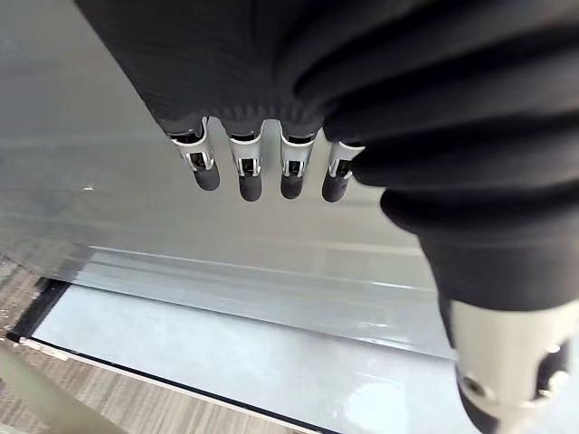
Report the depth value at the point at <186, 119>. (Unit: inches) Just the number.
3.0
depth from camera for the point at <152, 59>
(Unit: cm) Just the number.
5.4
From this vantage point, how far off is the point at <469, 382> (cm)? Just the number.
9.6
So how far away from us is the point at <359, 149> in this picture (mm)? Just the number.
94
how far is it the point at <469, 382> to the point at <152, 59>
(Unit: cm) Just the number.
13.3
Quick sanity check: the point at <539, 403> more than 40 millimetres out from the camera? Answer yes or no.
yes
